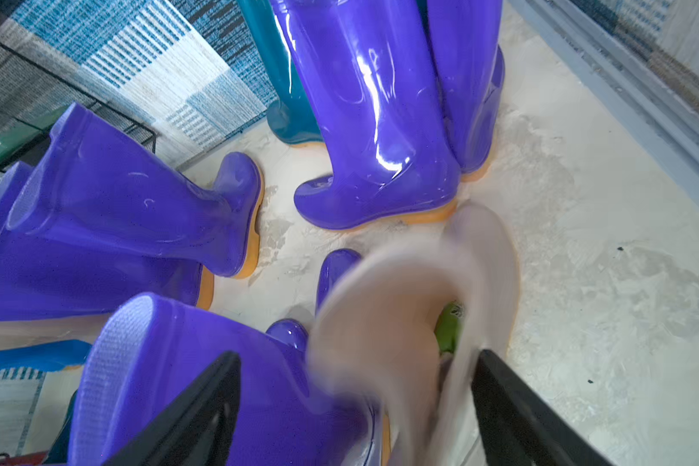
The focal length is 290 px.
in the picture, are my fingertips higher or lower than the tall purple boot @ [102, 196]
Lower.

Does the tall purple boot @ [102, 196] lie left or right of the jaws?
Left.

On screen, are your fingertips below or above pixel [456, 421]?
Above.

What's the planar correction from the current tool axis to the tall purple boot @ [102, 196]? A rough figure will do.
Left by 0.27 m, down by 0.04 m.

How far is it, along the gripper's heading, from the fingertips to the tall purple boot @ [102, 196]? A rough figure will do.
About 0.21 m.

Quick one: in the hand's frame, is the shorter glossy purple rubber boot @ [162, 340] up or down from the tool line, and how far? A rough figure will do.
Down by 0.02 m.

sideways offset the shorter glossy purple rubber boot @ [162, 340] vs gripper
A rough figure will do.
Left by 0.09 m.

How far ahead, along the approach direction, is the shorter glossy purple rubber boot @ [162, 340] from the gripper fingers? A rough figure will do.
About 0.03 m.

